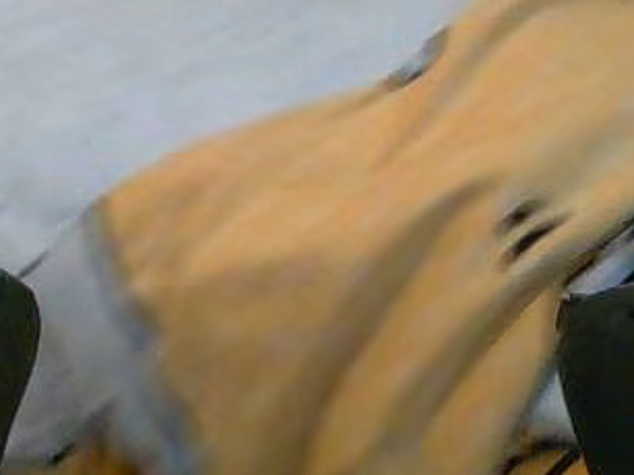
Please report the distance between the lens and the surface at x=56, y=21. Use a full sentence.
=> The surface at x=56, y=21 sits 23.9in from the camera.
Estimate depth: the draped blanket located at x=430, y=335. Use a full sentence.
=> In this image, the depth of the draped blanket located at x=430, y=335 is roughly 12.2in.
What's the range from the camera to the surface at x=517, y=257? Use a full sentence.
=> The surface at x=517, y=257 has a depth from the camera of 12.1in.
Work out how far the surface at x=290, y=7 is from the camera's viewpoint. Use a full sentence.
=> In camera coordinates, the surface at x=290, y=7 has a depth of 22.1in.
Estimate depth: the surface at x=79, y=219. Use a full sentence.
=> From the look of it, the surface at x=79, y=219 is 16.9in from the camera.
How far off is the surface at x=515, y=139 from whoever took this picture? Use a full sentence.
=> The surface at x=515, y=139 is at a depth of 13.1in.
